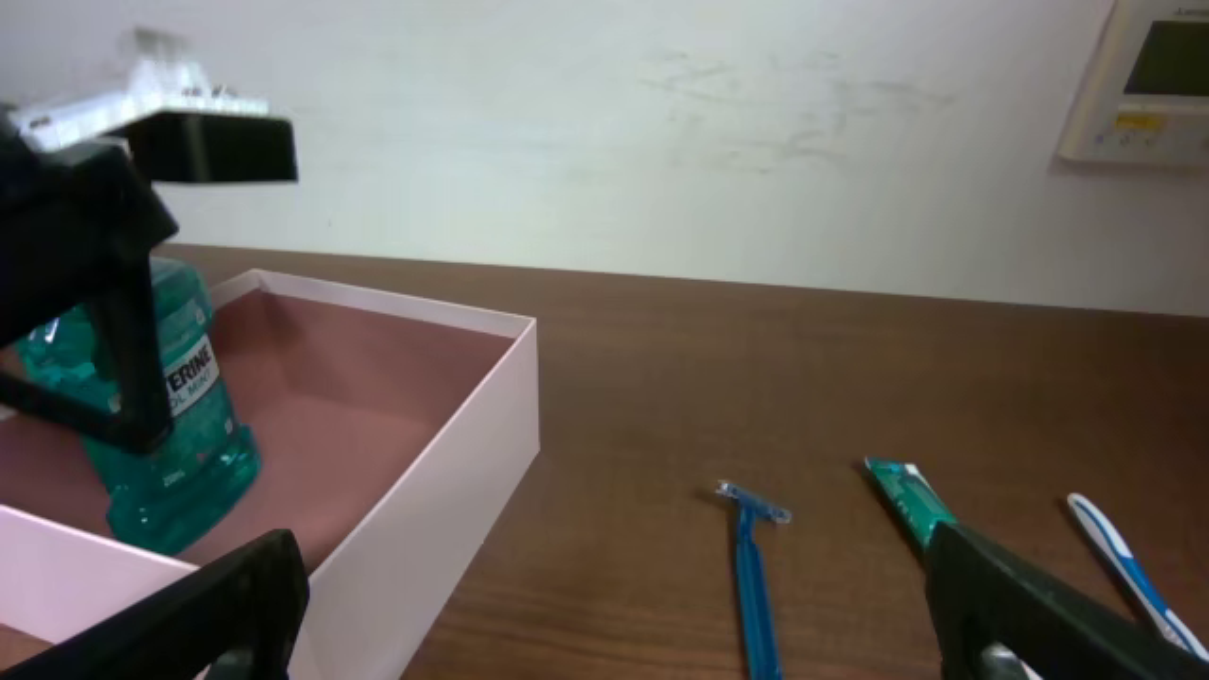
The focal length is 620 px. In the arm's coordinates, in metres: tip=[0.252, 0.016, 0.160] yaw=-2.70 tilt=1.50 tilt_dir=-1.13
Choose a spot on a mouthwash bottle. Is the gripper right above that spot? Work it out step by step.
Mouthwash bottle: at (174, 488)
Where the gripper would land: below the image
Error right in the image: about -0.202 m
Error up in the image: about 0.153 m
Image right, in the arm's axes = (cos(yaw), sin(yaw)) = (cos(-2.70), sin(-2.70)) = (-0.904, -0.427)
Image up, in the arm's axes = (-sin(yaw), cos(yaw)) = (0.427, -0.904)
Move = error right * image right + error up * image up = -0.202 * (-0.904, -0.427) + 0.153 * (0.427, -0.904) = (0.248, -0.052) m
Target = tip + move = (0.252, 0.016) + (0.248, -0.052) = (0.500, -0.036) m
Length of the move = sqrt(0.248^2 + (-0.052)^2) = 0.253 m
Lined up (within 0.02 m)? 0.253 >= 0.02, so no
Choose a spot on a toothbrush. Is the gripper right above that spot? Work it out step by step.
Toothbrush: at (1102, 531)
Where the gripper would land: below the image
Error right in the image: about 0.272 m
Error up in the image: about 0.170 m
Image right, in the arm's axes = (cos(yaw), sin(yaw)) = (cos(-2.70), sin(-2.70)) = (-0.904, -0.427)
Image up, in the arm's axes = (-sin(yaw), cos(yaw)) = (0.427, -0.904)
Move = error right * image right + error up * image up = 0.272 * (-0.904, -0.427) + 0.170 * (0.427, -0.904) = (-0.173, -0.270) m
Target = tip + move = (0.252, 0.016) + (-0.173, -0.270) = (0.079, -0.254) m
Length of the move = sqrt((-0.173)^2 + (-0.270)^2) = 0.321 m
Lined up (within 0.02 m)? 0.321 >= 0.02, so no
